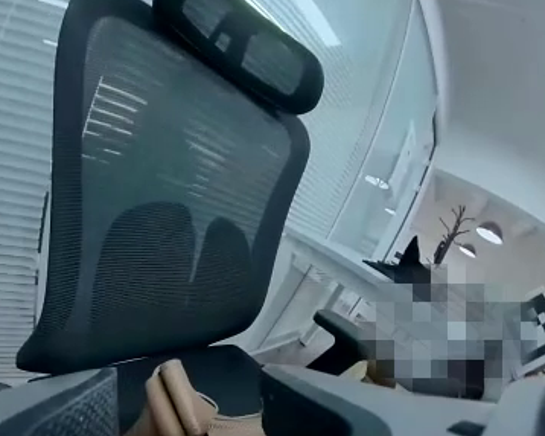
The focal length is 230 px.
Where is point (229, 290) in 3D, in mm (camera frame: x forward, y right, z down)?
(431, -80, 141)

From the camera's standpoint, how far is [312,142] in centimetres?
81.7

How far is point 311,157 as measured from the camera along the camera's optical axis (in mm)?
839

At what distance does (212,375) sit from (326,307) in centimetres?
130.3

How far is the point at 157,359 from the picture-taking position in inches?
13.49

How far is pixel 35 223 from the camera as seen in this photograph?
0.286 m

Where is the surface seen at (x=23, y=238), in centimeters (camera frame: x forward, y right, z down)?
(27.1, -46.4, 1.9)

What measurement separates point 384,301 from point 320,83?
0.543 metres

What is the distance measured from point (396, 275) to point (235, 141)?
84.0 centimetres

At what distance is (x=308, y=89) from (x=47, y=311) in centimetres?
57.9

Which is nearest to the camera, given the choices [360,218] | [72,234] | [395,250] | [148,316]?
[72,234]

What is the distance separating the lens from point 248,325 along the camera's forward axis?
0.529m

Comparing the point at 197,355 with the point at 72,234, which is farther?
the point at 197,355

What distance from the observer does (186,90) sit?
31.5 cm

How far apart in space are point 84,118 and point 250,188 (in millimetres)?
304

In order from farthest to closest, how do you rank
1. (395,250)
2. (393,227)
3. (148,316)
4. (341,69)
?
(395,250) → (393,227) → (341,69) → (148,316)

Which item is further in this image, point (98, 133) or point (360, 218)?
point (360, 218)

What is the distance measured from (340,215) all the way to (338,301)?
0.660 m

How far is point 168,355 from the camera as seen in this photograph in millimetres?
369

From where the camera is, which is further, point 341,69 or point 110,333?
point 341,69

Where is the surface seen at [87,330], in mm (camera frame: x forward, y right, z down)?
(206, -230, 142)

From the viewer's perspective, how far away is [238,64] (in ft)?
1.245

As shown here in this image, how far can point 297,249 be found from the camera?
2.579ft
